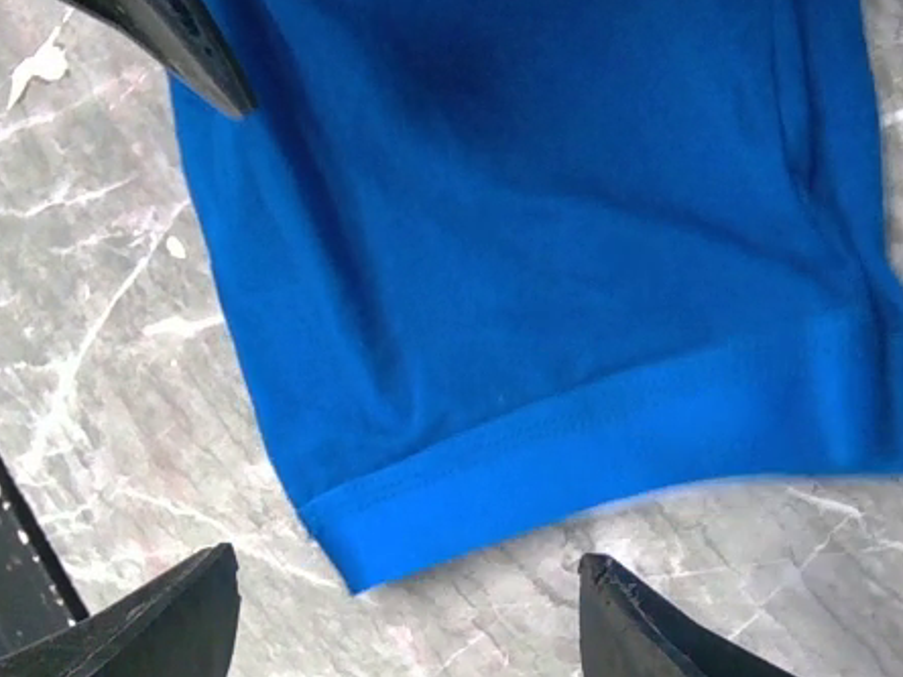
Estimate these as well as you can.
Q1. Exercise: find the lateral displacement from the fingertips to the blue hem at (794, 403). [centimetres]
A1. Right 8.5 centimetres.

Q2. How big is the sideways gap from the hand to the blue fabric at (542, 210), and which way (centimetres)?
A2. Right 3.1 centimetres.

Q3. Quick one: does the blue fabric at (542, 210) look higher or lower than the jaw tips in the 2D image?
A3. Higher.

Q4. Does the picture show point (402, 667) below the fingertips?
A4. Yep.

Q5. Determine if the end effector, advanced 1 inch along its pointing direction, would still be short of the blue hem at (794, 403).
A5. Yep.

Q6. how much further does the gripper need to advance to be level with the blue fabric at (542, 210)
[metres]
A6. Approx. 0.102 metres.

